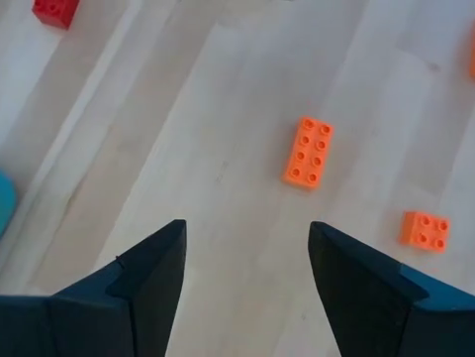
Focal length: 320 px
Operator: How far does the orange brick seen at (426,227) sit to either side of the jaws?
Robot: Right: 18 centimeters
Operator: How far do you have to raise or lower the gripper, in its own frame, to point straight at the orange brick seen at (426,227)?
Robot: Down: 8 centimeters
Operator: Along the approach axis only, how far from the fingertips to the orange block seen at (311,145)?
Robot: 20 centimeters
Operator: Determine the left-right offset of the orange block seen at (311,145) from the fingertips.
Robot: Right: 8 centimeters
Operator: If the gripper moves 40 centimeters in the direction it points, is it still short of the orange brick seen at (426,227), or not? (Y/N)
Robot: N
